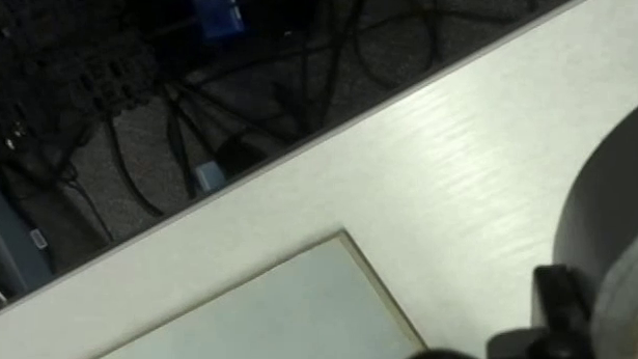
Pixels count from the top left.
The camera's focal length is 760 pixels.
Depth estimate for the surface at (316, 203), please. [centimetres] About 40.2 cm from the camera.
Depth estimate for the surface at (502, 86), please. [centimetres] About 34.2 cm from the camera.
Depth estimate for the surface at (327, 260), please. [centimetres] About 40.9 cm from the camera.
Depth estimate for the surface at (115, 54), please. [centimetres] About 81.2 cm from the camera.
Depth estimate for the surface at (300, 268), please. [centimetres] About 41.7 cm from the camera.
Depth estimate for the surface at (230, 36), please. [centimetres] About 107.7 cm from the camera.
